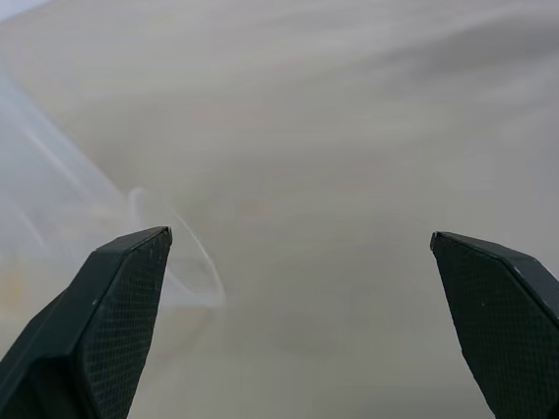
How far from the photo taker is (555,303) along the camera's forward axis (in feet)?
0.21

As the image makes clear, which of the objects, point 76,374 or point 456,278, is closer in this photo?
point 76,374

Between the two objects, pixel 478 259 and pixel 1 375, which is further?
pixel 478 259

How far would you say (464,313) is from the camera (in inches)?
3.38

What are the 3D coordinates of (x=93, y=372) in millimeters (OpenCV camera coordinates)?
(-29, 25, 59)

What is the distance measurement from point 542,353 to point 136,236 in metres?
0.08

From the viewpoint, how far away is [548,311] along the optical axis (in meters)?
0.06

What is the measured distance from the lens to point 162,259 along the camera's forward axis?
9.7cm

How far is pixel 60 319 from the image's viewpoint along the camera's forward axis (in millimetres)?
59

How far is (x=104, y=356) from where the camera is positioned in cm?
6.2

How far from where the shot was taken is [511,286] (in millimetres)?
69

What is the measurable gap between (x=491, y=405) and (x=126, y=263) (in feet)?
0.25

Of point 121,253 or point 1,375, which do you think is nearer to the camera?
point 1,375

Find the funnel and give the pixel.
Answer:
[190,266]

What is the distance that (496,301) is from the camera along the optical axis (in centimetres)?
7.4

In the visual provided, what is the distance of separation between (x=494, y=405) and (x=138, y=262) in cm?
7.5

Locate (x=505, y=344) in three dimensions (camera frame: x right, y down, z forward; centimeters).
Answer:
(4.1, 2.5, 7.0)

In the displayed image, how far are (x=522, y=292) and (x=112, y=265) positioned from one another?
7.3 cm
